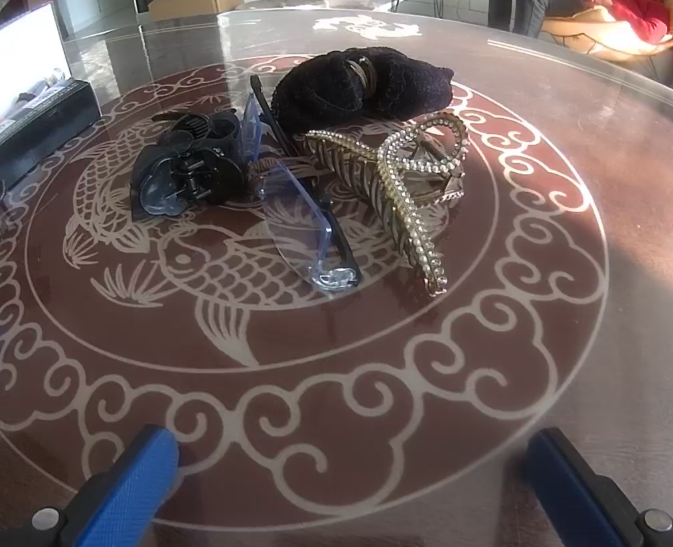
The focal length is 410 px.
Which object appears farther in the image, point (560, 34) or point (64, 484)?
point (560, 34)

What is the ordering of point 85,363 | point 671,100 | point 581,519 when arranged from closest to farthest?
point 581,519 → point 85,363 → point 671,100

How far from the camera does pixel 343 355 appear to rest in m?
0.129

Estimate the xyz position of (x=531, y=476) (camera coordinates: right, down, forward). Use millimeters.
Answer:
(55, 57, 97)

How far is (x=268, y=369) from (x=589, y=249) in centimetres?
14.5

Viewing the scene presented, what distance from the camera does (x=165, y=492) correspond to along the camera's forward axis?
9.5cm

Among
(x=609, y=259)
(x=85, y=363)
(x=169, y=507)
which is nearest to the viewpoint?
(x=169, y=507)

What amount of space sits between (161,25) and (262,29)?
20.7 cm

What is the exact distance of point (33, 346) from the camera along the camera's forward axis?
0.436 feet

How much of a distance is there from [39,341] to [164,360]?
0.063m

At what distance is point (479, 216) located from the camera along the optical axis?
6.80 inches

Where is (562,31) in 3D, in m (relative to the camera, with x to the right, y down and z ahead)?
(0.913, -1.031, 1.310)

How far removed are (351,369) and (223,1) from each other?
290.7 centimetres

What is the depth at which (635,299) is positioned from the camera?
14.1cm

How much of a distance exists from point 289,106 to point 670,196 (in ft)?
0.764

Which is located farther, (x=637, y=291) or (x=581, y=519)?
(x=637, y=291)

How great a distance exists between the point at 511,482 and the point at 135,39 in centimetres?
58.6

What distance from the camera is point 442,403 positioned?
0.118 meters

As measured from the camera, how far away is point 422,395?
12.0 centimetres

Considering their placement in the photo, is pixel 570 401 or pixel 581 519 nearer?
pixel 581 519

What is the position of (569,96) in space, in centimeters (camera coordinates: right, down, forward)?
(18.6, -14.9, 27.5)

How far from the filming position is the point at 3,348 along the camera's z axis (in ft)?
0.434

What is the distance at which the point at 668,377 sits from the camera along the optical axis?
11.6 centimetres
